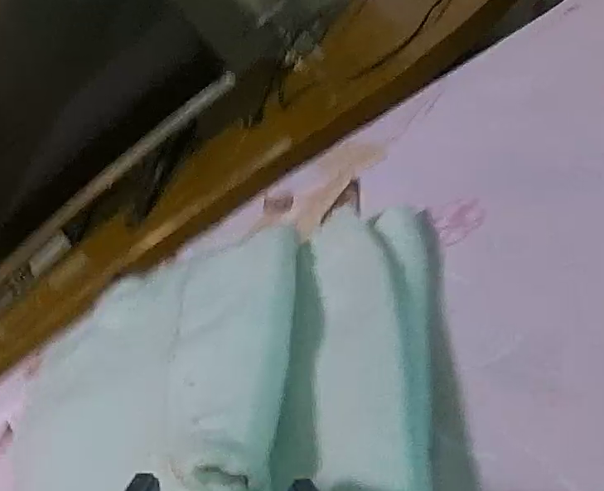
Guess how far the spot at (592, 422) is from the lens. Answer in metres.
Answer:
About 0.143 m from the camera.
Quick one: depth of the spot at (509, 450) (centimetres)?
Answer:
Roughly 15.3 cm.
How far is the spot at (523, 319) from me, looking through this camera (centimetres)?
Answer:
Looks like 18.5 cm.
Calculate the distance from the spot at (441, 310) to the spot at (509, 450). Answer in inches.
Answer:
They're about 2.7 in apart.
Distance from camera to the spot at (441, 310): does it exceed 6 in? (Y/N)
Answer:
Y
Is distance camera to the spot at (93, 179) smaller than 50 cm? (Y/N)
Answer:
N
